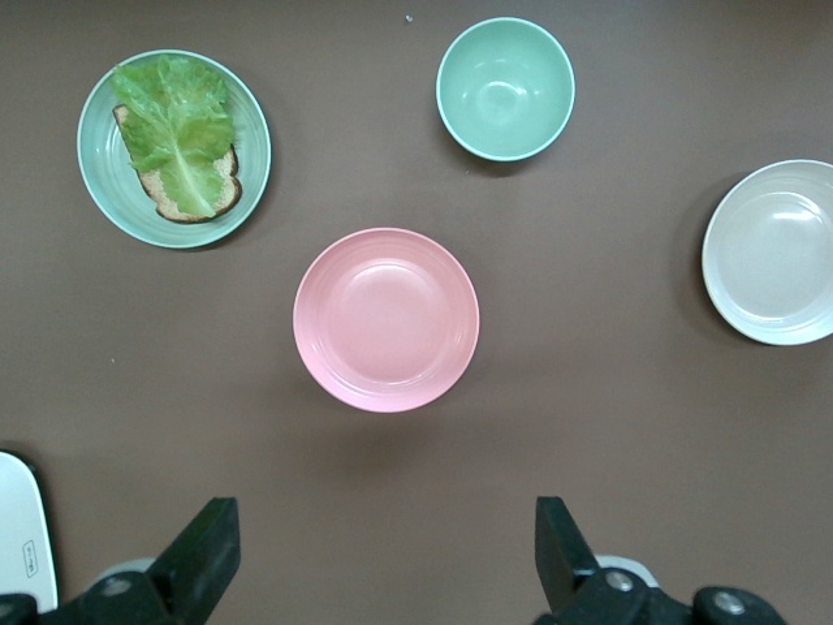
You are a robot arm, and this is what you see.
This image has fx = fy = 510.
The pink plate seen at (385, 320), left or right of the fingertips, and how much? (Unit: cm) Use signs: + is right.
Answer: -2.9
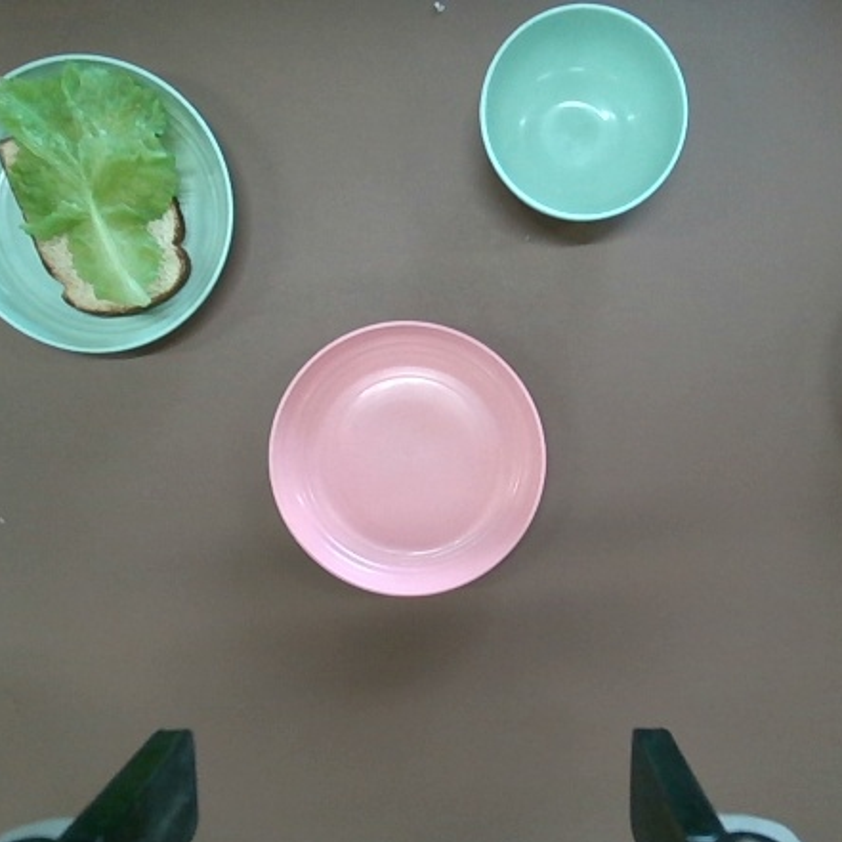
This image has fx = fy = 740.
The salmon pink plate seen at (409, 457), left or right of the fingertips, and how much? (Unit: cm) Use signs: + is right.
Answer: -3.0
